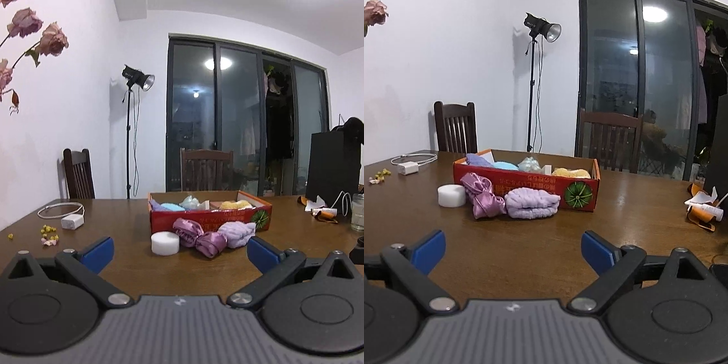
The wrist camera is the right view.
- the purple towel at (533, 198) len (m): 0.10
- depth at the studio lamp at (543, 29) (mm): 1690
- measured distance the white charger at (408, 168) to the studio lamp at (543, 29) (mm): 1653
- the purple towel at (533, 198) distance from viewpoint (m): 0.44
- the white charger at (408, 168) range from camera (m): 0.68
